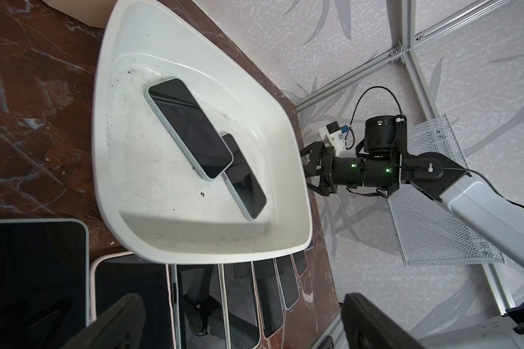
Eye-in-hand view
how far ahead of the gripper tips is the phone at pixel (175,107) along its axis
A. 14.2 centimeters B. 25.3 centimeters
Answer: B. 25.3 centimeters
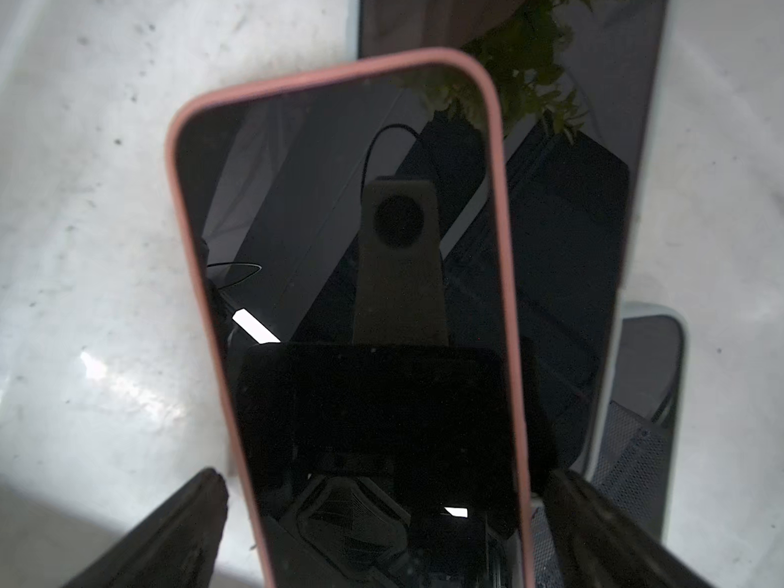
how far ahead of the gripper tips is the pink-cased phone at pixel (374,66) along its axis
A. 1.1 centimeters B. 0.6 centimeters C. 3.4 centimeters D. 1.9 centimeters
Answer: C. 3.4 centimeters
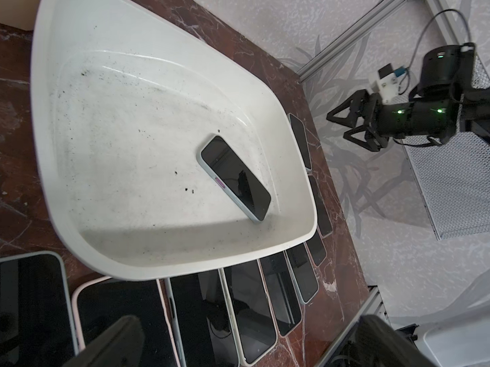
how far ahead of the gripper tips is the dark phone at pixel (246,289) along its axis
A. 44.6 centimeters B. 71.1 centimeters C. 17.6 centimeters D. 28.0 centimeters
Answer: C. 17.6 centimeters
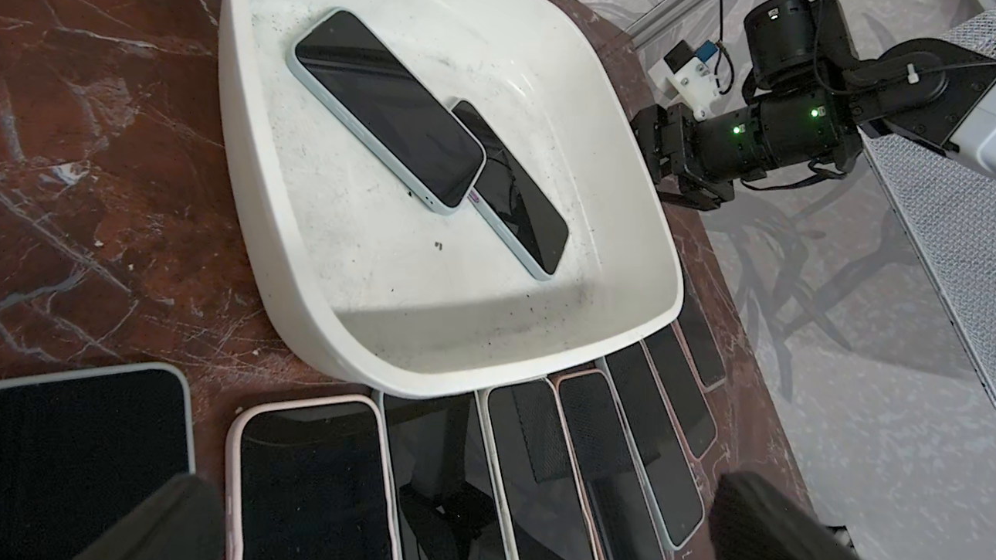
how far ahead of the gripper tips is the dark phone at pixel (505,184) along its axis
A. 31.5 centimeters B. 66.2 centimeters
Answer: A. 31.5 centimeters
